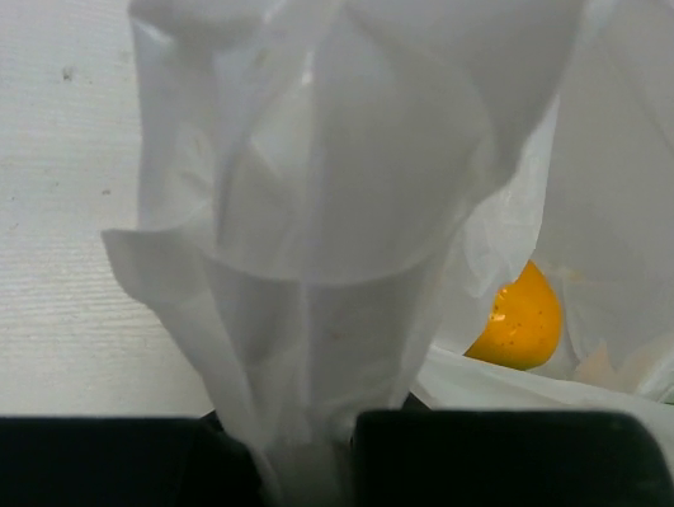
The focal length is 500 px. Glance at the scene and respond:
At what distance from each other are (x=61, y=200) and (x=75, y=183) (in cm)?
1.0

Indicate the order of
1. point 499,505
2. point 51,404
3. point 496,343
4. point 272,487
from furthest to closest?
point 496,343 > point 51,404 > point 272,487 > point 499,505

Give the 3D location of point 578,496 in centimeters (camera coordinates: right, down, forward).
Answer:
(1.5, 1.5, 3.0)

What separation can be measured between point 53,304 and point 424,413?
23.4 centimetres

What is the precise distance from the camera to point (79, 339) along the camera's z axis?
0.741ft

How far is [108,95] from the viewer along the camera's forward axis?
0.259 metres

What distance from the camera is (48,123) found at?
24.6 cm

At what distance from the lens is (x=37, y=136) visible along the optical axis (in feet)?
0.797

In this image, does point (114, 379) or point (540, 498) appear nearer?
point (540, 498)

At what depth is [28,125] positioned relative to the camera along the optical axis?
243mm

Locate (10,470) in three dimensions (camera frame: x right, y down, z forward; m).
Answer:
(-0.021, 0.014, 0.032)

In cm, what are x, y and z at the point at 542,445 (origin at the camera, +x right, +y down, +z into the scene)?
(1.4, 1.3, 3.2)

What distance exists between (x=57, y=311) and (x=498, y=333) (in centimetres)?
21.1

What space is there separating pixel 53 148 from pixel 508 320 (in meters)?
0.240

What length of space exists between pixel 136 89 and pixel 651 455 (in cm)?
28.3

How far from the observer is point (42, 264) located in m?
0.229

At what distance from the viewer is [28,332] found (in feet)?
0.722

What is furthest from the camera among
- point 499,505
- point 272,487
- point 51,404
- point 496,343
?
point 496,343

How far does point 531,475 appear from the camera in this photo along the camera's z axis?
3.1cm

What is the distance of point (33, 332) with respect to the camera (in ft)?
0.724

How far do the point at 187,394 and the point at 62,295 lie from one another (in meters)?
0.072

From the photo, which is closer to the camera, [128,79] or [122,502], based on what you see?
[122,502]
